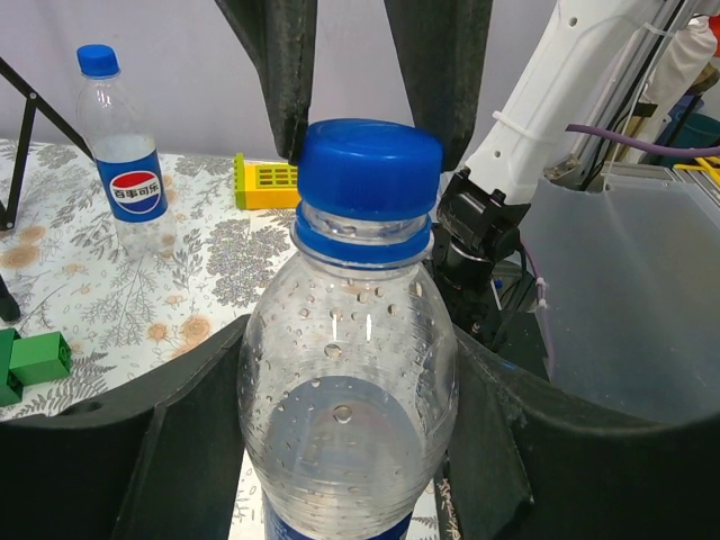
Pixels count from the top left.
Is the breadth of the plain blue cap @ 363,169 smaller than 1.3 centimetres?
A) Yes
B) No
B
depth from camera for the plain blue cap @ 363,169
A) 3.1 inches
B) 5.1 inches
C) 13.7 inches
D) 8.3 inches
A
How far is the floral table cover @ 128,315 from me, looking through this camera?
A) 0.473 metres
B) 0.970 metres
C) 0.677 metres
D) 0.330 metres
A
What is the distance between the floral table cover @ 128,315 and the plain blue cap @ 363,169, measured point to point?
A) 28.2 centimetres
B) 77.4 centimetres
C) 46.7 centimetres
C
